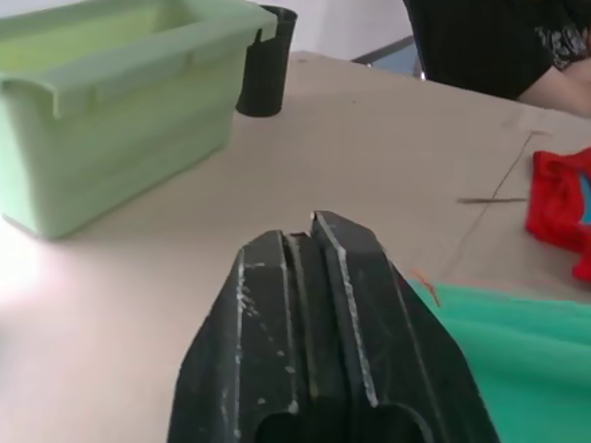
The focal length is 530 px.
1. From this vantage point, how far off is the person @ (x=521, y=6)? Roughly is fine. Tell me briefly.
Depth: 990 millimetres.
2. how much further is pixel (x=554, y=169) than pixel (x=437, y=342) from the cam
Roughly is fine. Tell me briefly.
Pixel (x=554, y=169) sits 477 millimetres further back.
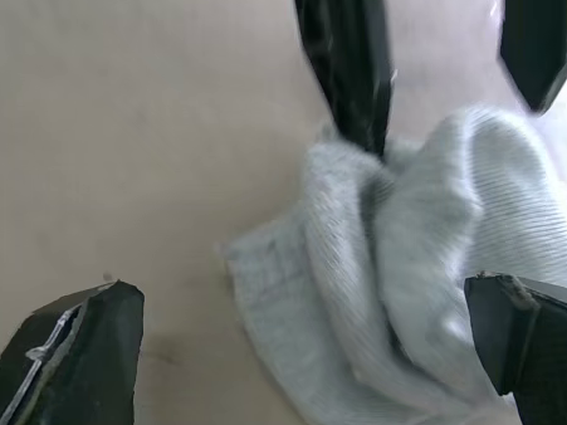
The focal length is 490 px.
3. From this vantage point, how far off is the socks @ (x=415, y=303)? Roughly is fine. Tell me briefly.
Depth: 109 millimetres.
